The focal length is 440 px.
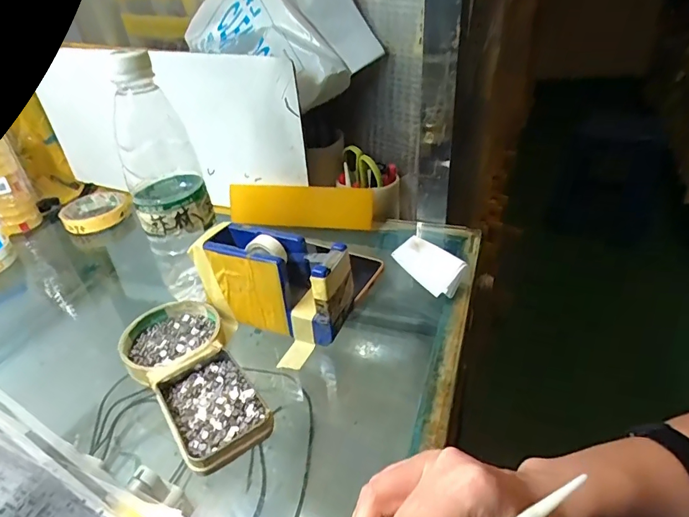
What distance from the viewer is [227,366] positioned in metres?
0.356

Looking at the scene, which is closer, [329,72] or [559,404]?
[329,72]

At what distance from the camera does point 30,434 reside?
31.7cm

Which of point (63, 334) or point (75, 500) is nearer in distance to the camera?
point (75, 500)

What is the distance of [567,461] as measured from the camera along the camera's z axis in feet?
0.926

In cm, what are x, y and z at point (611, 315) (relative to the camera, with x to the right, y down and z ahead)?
(93.7, 20.1, 154.5)

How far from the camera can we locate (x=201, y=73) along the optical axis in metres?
0.514

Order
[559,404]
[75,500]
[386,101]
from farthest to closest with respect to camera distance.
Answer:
1. [559,404]
2. [386,101]
3. [75,500]

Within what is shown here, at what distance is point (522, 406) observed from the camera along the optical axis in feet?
5.137

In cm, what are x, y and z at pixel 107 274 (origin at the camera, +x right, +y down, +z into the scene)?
(-44.2, 2.9, 82.0)

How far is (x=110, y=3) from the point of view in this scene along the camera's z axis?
715 mm

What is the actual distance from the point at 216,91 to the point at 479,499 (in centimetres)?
49.2

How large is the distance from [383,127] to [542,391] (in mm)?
1371

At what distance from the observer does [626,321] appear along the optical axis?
1501 millimetres

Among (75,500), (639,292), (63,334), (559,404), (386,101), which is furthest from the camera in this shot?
(559,404)

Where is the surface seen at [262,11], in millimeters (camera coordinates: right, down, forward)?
(-98, -297, 530)

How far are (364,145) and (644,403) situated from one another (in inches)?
61.53

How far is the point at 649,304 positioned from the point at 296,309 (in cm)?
147.3

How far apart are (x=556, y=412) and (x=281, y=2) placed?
1652 mm

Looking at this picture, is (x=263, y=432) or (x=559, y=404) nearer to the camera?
(x=263, y=432)

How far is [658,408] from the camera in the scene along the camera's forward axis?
156.4cm

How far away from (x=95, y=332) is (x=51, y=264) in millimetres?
141

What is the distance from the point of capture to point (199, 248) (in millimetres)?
378
